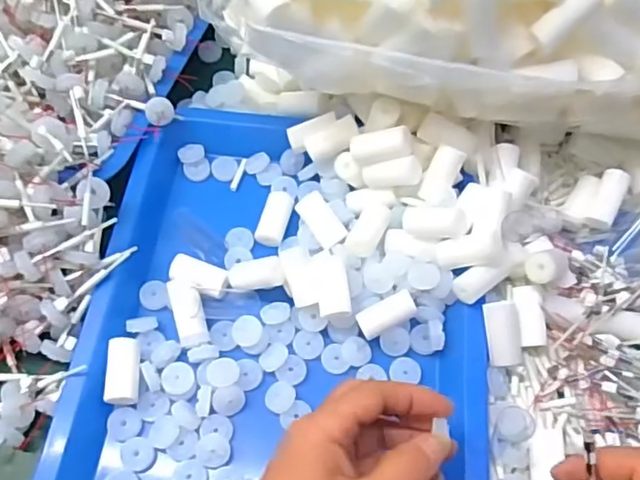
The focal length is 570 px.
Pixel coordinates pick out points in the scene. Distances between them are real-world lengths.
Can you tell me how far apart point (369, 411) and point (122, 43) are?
0.354 m

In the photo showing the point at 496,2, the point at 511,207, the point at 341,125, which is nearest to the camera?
the point at 496,2

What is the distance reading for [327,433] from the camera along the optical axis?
0.252 metres

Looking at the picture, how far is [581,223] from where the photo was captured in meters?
0.427

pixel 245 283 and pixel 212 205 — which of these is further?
pixel 212 205

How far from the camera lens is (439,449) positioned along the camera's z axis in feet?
0.883

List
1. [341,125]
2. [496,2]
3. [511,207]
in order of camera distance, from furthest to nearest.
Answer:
[341,125] → [511,207] → [496,2]

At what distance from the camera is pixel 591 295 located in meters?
0.379

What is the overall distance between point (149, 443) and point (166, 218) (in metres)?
0.172

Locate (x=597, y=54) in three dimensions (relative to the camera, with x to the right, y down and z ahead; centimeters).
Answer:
(17.5, -11.6, 37.2)

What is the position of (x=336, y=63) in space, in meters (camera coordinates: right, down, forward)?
(0.010, -0.110, 0.372)

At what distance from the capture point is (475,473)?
0.325 m

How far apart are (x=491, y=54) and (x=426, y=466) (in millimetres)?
256

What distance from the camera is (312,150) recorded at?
42.7 centimetres

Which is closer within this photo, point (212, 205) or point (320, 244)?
point (320, 244)

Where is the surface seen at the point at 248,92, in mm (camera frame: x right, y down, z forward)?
(-58, -119, 482)

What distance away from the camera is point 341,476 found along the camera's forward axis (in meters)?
0.249

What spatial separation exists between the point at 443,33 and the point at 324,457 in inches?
9.99

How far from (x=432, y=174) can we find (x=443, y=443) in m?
0.198

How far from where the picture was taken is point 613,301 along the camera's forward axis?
1.246 feet

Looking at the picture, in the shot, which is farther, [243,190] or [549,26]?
[243,190]

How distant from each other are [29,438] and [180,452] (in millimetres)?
99

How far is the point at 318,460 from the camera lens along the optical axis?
24.5 centimetres
